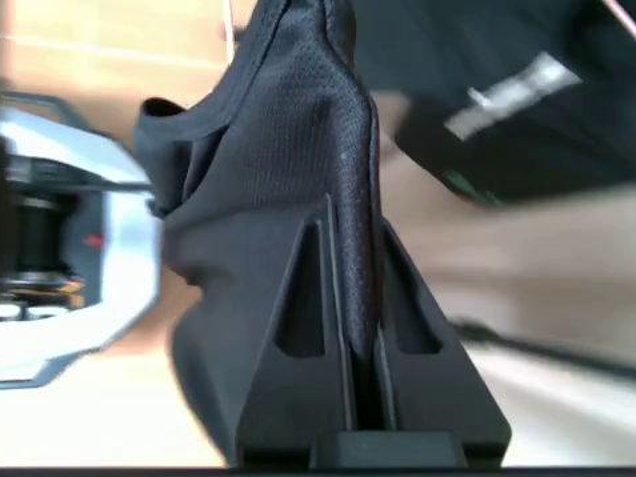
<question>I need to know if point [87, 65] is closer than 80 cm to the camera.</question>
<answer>Nope.</answer>
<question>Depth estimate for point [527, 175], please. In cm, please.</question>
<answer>Looks like 53.3 cm.</answer>
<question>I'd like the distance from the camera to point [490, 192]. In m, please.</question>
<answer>Somewhere near 0.627 m.</answer>
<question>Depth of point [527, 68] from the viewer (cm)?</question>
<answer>38.7 cm or so.</answer>
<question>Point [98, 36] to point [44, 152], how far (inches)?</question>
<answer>Around 16.0 in.</answer>
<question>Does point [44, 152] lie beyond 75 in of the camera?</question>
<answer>Nope.</answer>
